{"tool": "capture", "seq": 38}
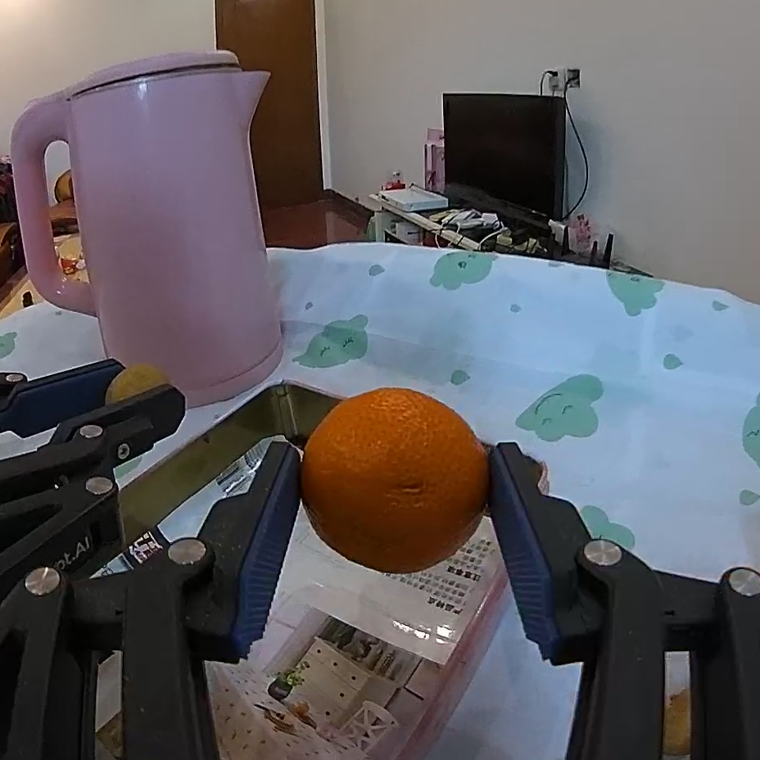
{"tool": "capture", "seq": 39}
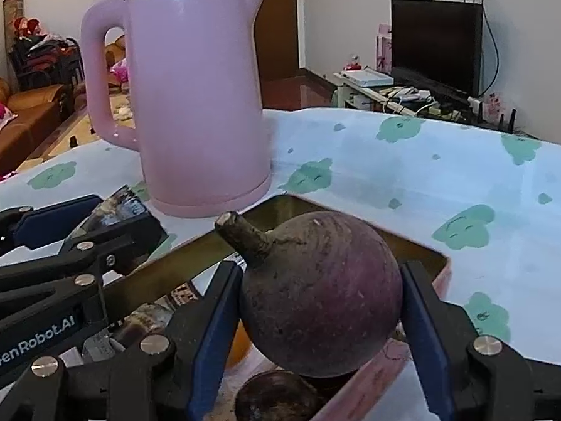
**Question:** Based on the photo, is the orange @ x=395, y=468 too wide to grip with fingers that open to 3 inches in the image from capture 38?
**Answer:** Nope

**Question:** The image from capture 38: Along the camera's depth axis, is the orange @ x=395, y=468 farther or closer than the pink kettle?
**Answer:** closer

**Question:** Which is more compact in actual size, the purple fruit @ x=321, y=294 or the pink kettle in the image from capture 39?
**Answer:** purple fruit

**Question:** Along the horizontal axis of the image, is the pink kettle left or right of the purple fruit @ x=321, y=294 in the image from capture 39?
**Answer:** left

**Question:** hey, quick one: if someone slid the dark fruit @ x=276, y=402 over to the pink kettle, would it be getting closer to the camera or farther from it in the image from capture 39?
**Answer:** farther

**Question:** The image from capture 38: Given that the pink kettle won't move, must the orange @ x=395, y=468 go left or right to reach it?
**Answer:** left

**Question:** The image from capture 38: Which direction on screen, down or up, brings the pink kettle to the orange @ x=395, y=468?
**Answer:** down

